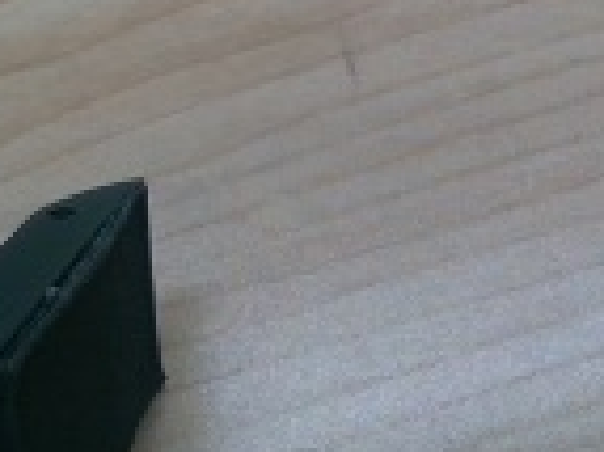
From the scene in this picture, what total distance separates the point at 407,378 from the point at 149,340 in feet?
0.10

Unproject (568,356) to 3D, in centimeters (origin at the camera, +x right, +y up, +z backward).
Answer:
(3.1, -1.5, -10.6)

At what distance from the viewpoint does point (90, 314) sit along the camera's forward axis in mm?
79

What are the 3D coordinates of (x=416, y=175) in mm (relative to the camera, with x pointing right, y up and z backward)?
(15, 7, -118)

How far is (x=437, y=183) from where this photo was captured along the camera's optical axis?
118 millimetres

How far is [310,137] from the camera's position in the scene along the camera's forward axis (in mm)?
122

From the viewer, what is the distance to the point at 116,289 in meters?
0.08

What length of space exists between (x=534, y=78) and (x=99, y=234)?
0.221ft

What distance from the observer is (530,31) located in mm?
128

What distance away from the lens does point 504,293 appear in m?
0.11

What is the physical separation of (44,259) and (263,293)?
0.04 metres

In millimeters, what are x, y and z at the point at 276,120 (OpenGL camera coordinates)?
(-3, 14, -124)

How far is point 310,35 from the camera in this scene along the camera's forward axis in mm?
130

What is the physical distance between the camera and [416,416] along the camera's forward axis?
0.343 feet

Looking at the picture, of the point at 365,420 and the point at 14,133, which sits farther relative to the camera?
the point at 14,133

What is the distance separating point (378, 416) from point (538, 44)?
5.8cm

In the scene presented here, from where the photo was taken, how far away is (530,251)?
11.3 cm

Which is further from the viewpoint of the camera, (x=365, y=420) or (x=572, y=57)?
(x=572, y=57)

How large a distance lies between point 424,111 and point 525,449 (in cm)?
4.6

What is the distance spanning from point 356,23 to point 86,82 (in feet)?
0.13
